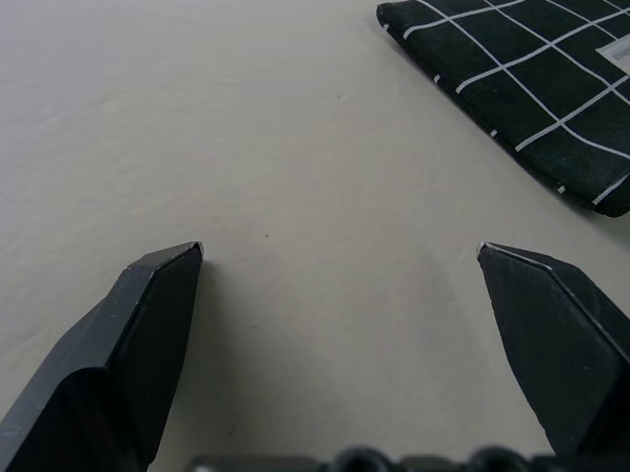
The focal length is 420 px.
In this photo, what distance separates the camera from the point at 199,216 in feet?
0.37

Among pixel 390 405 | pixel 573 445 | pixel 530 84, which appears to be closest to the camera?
pixel 573 445

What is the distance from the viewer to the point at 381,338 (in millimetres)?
109

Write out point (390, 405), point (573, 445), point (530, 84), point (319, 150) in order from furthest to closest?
point (530, 84)
point (319, 150)
point (390, 405)
point (573, 445)

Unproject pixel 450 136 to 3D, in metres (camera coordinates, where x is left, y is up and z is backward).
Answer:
(-0.055, 0.041, -0.171)

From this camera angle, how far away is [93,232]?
102mm

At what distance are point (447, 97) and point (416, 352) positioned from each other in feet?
0.41

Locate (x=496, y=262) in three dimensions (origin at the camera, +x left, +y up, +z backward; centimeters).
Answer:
(-4.2, -0.6, -9.6)

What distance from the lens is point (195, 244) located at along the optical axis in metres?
0.10

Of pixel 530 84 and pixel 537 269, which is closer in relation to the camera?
pixel 537 269

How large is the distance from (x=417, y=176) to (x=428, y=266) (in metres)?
0.04

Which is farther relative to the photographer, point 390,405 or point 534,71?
point 534,71

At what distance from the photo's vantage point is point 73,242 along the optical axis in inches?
3.89

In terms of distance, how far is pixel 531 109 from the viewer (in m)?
0.18

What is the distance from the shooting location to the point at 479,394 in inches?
4.22

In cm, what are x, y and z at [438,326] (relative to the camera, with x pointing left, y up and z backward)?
(-3.4, -2.5, -11.5)

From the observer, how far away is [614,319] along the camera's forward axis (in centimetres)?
6.6

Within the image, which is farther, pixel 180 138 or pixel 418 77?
pixel 418 77

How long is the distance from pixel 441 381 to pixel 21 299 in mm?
101

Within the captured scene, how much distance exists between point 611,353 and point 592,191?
0.12m

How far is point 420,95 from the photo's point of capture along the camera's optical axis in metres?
0.18

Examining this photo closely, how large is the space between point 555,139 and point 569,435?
0.14m

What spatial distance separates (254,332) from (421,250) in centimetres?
5.9
